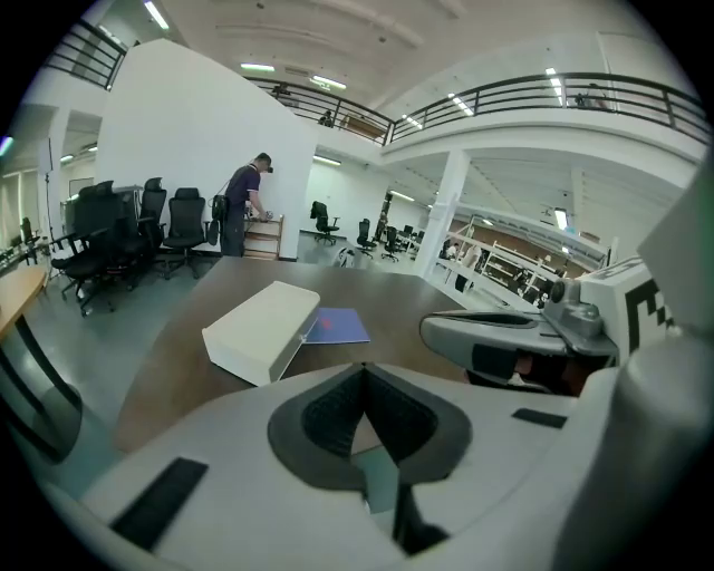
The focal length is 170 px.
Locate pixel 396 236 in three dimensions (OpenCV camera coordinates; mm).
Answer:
(1323, -1569, 5660)

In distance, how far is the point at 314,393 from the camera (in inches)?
2.60

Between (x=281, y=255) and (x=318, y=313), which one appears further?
(x=281, y=255)

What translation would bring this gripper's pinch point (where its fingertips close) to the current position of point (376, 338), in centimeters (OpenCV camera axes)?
(4.3, 10.8, 35.2)

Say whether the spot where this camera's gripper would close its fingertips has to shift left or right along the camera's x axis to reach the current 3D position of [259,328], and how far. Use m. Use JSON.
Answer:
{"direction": "left", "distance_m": 0.196}

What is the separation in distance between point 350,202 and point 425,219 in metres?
2.94

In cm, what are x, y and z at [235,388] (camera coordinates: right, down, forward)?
(-22.3, 19.5, 23.6)

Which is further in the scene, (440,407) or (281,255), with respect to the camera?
(281,255)

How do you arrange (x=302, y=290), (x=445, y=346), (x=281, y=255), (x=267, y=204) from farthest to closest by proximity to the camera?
1. (x=281, y=255)
2. (x=267, y=204)
3. (x=302, y=290)
4. (x=445, y=346)

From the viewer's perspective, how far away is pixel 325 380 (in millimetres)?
79

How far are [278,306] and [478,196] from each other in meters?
5.49

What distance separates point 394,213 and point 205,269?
578.7cm

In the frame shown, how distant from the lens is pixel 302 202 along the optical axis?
2.40m

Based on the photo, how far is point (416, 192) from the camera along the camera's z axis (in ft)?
18.43

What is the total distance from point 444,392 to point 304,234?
559.1cm

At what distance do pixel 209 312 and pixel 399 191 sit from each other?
649.1 centimetres

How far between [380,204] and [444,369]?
6.03 metres

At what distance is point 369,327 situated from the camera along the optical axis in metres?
0.50

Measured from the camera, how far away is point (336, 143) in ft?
10.96

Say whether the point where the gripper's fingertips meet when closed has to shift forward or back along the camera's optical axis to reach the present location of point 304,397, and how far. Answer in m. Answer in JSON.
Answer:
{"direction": "back", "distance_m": 0.048}

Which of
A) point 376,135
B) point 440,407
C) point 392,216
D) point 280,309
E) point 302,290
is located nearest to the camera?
point 440,407

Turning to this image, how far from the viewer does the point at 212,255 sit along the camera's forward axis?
2.10 meters

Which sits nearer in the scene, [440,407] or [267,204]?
[440,407]

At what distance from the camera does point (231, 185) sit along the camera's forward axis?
135.4 centimetres

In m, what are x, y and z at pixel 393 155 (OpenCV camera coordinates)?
(0.827, -3.021, 3.414)

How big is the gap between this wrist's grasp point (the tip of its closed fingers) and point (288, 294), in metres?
0.35

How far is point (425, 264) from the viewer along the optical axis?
255.7 centimetres
